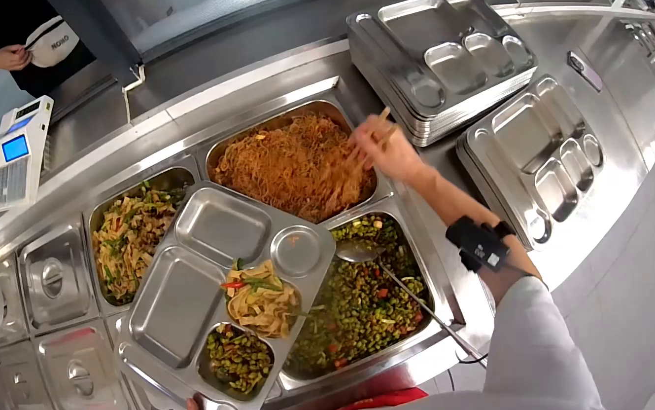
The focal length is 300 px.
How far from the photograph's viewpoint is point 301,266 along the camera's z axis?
0.45m

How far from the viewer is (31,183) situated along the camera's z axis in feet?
1.44

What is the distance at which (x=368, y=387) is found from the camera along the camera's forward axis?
47.6 cm

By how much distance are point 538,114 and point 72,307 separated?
3.884 feet

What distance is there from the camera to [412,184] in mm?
415

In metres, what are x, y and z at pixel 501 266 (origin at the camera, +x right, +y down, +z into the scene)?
(0.198, 0.069, 0.297)

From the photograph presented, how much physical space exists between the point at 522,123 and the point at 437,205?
1.152 ft

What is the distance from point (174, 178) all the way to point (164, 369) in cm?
43.3

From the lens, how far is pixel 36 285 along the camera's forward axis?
0.52 meters

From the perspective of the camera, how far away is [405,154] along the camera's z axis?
0.42 m

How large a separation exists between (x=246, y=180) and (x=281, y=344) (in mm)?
315

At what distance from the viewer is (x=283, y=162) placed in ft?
1.90

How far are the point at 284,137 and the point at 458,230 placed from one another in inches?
16.68

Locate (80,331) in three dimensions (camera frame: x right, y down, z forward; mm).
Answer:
(-574, 314, 495)

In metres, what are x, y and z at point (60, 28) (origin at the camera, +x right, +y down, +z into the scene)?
(-0.752, -0.513, 0.499)

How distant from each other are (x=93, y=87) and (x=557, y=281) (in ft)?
3.78

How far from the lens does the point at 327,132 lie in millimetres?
650

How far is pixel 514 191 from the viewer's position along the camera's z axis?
49.2 centimetres
